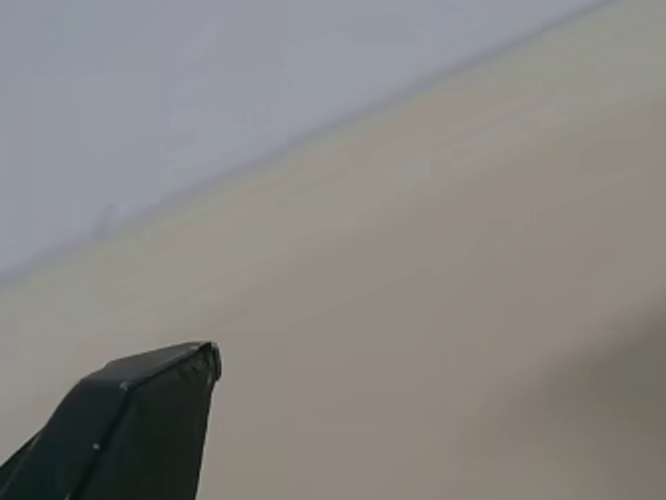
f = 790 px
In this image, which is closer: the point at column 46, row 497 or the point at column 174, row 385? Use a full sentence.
Of the point at column 46, row 497 and the point at column 174, row 385, the one in front from the camera's view is the point at column 46, row 497.
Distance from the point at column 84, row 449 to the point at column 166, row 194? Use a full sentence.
The point at column 166, row 194 and the point at column 84, row 449 are 370 mm apart.
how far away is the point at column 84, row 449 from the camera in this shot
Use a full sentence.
Relative to the camera, the point at column 84, row 449 sits at a depth of 68 mm.
